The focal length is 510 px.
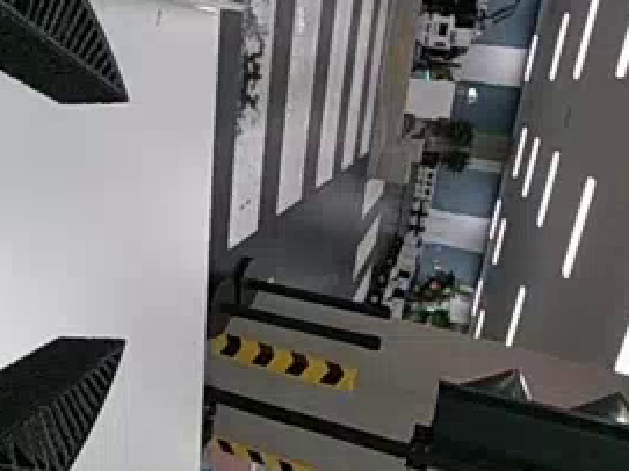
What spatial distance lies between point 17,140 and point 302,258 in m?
3.982

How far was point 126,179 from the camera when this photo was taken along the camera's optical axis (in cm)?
51.6

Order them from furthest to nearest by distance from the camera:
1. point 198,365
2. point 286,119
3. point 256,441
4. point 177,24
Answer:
point 286,119 > point 256,441 > point 198,365 > point 177,24

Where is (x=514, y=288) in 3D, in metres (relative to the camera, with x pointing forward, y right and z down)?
(9.413, 3.675, 0.980)

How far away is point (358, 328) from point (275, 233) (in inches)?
34.33

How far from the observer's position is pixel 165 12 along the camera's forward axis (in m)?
0.528

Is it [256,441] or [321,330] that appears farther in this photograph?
[256,441]

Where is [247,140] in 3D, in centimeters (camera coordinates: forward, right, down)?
(269.3, -36.4, -51.5)

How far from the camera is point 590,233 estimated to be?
18.508 ft

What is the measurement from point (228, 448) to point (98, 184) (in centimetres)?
271.9

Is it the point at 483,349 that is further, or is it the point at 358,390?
the point at 483,349

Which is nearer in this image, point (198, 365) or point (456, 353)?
point (198, 365)

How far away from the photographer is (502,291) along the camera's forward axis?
10.567 m

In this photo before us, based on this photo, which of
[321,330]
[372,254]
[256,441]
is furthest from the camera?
[372,254]

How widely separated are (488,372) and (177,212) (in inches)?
100.53

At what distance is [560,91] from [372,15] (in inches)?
204.54

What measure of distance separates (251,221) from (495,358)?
1625mm

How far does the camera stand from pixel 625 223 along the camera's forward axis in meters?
4.673

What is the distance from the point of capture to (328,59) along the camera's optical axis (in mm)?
3873

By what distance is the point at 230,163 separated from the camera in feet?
8.397

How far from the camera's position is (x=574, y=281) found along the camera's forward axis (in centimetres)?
586.4

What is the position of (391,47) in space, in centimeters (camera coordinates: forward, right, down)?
(655.0, 100.1, -247.2)

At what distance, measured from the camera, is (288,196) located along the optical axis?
3590 millimetres
